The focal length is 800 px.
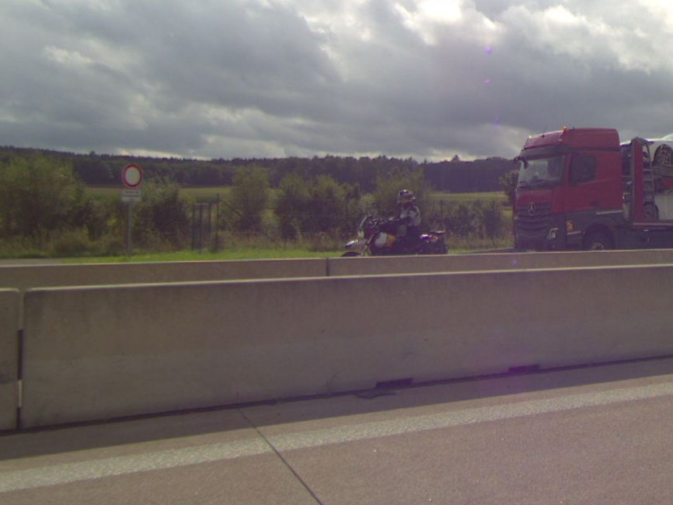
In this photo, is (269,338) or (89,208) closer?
(269,338)

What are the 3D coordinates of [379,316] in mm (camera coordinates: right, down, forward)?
(349, 474, 6307)

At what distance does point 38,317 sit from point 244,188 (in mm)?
66335

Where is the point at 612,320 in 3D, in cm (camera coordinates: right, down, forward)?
(251, 62, 700)

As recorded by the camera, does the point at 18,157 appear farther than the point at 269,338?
Yes

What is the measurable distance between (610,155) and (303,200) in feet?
174

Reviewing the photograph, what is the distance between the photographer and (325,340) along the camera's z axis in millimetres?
6100

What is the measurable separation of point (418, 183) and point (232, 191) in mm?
16985

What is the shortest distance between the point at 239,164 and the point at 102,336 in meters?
67.2

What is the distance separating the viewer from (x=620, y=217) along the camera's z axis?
69.3 ft

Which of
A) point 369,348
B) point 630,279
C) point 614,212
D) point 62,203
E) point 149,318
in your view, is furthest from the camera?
point 62,203

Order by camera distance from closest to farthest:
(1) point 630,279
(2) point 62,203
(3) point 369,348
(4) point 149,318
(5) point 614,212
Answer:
(4) point 149,318 → (3) point 369,348 → (1) point 630,279 → (5) point 614,212 → (2) point 62,203

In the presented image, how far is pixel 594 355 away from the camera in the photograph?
6.77 meters

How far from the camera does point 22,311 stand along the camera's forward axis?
556 centimetres

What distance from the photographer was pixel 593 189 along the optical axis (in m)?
21.0

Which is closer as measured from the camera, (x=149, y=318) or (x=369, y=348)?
(x=149, y=318)

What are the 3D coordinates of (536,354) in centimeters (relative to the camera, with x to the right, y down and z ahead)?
(167, 83, 656)

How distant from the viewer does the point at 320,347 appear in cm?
613

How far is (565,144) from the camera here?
22.6 metres

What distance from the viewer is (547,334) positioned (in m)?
6.68

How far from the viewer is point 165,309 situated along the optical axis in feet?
19.1

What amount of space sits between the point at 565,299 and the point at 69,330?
3875 mm

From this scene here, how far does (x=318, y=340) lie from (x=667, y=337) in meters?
3.34
